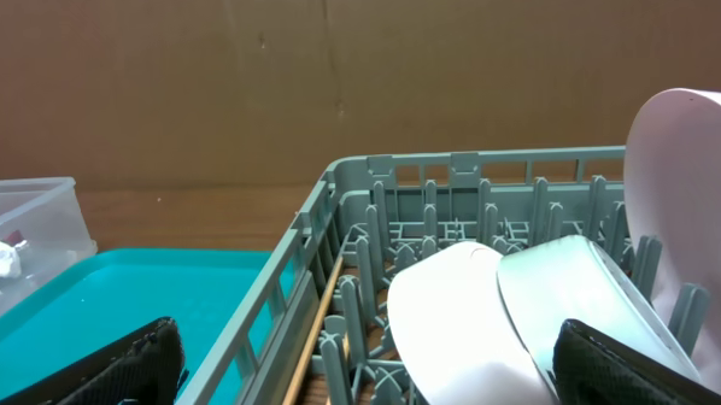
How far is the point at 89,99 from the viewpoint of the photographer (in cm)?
64.5

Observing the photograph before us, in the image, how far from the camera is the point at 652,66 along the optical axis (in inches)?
19.76

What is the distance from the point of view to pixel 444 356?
0.585 ft

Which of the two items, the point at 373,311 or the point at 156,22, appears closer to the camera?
the point at 373,311

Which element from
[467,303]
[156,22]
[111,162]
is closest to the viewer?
[467,303]

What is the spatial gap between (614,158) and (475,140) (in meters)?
0.22

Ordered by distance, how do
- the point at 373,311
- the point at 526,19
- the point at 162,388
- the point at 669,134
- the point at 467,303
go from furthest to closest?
the point at 526,19 → the point at 373,311 → the point at 669,134 → the point at 467,303 → the point at 162,388

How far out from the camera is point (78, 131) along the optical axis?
2.218 ft

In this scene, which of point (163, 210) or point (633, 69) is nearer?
point (633, 69)

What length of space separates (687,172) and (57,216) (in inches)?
23.51

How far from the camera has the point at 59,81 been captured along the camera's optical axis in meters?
0.64

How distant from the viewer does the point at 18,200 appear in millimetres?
486

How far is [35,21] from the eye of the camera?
0.60 m

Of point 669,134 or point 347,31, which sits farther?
point 347,31

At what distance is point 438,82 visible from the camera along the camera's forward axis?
0.55 m

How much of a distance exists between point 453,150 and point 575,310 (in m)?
0.44

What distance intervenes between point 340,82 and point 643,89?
1.363 ft

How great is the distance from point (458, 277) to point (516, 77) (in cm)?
42.1

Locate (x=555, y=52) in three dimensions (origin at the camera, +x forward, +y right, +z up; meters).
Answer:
(0.511, 0.260, 0.200)

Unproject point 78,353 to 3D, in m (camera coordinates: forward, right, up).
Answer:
(0.361, -0.257, -0.138)

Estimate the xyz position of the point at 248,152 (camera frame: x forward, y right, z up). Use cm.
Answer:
(64.3, -18.2, 8.2)

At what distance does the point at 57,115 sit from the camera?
2.192 ft

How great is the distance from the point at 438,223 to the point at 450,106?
0.20 meters
